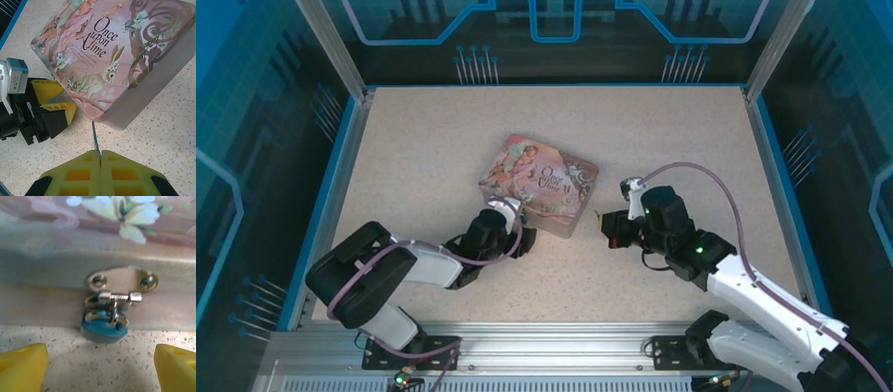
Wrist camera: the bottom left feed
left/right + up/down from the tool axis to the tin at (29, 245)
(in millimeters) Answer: 20 millimeters left / 65 millimeters up.
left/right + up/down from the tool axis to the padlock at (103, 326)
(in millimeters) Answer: 2 millimeters right / 21 millimeters up.
